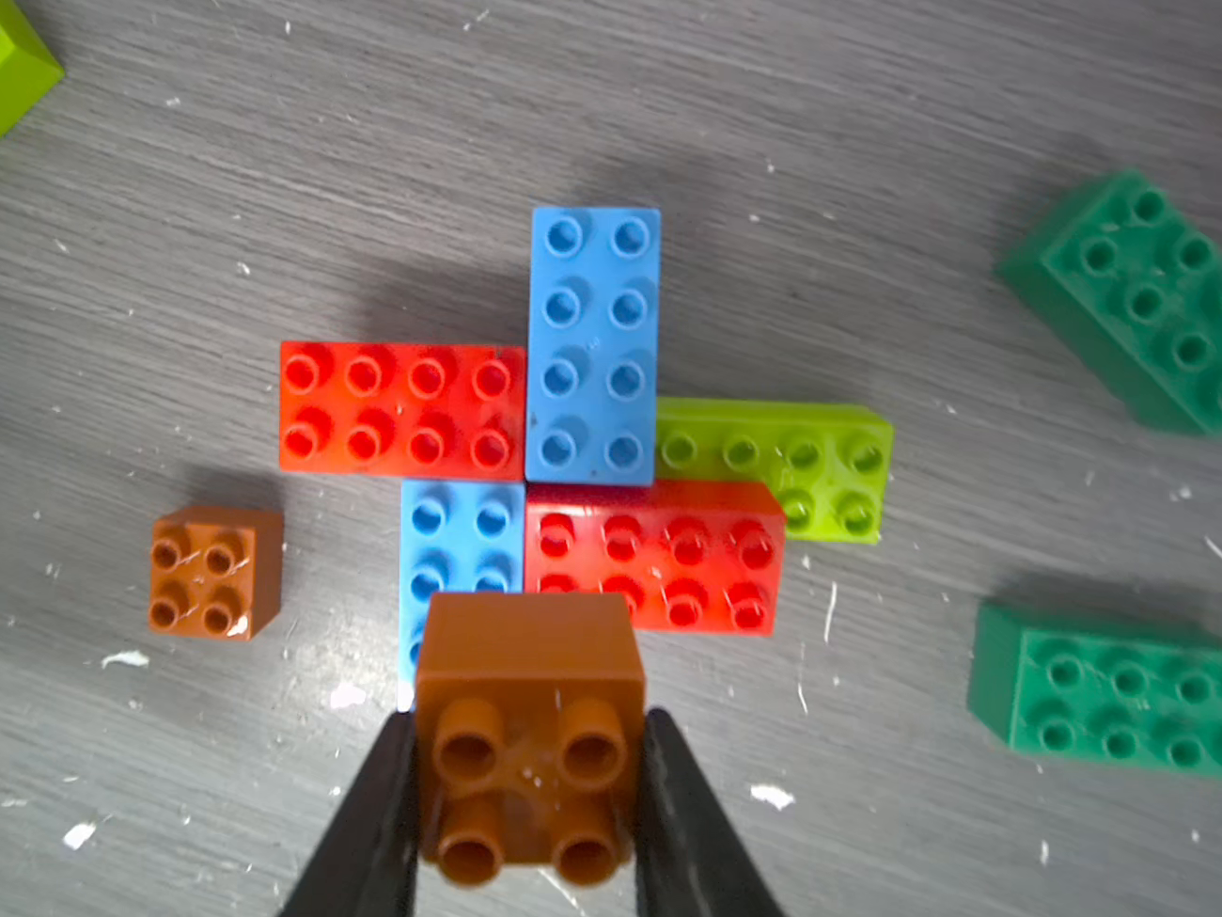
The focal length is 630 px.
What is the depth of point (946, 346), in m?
0.183
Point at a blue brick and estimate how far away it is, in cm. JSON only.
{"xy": [596, 250], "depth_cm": 15.5}
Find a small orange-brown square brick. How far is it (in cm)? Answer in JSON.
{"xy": [533, 662], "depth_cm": 8.5}
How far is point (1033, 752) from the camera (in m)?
0.168
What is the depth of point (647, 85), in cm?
18.6
